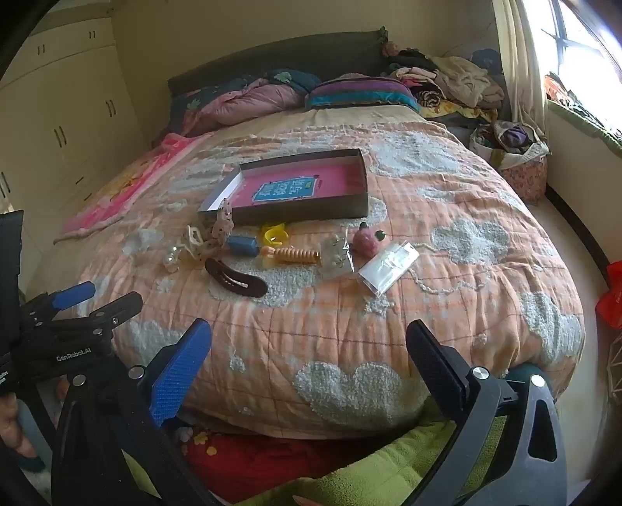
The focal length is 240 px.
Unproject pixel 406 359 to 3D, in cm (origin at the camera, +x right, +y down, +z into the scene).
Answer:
(9.7, 10.5, 20.9)

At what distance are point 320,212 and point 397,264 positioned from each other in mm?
149

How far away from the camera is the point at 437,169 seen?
1.479ft

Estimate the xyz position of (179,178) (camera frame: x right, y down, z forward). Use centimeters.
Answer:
(-45.0, -26.0, 70.0)

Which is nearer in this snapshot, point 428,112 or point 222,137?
point 222,137

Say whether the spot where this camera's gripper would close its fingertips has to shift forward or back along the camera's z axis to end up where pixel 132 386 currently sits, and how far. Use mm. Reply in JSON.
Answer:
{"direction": "back", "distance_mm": 73}

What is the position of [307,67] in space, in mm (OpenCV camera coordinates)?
(-26, -1626, 1609)

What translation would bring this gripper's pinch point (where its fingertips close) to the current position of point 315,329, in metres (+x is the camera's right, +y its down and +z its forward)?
(0.005, 0.044, 0.120)

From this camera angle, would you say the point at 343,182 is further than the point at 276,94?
No

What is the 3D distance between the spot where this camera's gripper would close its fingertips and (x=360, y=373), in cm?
12.9

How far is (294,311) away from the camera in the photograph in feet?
0.879

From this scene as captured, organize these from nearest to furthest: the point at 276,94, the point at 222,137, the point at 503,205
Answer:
the point at 503,205 → the point at 222,137 → the point at 276,94

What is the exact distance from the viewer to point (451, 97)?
119.4 cm

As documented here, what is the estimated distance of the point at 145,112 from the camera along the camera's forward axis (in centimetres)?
200.0

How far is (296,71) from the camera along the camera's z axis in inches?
46.58

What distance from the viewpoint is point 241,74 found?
1.677m

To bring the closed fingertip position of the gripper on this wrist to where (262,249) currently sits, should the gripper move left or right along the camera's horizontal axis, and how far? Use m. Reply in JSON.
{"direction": "left", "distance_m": 0.067}

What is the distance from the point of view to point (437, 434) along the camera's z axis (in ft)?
0.534

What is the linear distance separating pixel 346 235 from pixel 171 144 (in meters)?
1.382

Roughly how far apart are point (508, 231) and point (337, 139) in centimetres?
57.1

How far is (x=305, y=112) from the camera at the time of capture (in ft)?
3.712

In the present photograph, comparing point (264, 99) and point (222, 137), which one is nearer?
point (222, 137)

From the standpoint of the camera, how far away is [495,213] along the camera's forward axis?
318 millimetres

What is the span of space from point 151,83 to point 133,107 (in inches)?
17.20

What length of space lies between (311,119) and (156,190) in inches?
29.48

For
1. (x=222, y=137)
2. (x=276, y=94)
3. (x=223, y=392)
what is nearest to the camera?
(x=223, y=392)

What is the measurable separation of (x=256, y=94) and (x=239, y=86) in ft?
0.500
